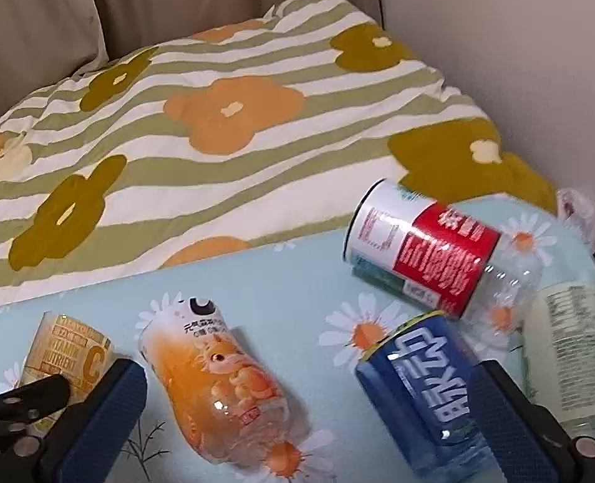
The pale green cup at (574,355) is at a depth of 16 centimetres.
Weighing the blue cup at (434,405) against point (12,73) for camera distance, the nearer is the blue cup at (434,405).
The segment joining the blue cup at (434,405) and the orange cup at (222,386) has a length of 10 centimetres.
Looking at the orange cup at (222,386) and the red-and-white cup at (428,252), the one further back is the red-and-white cup.
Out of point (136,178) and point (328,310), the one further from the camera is point (136,178).
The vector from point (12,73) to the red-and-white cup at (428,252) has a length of 157 centimetres.
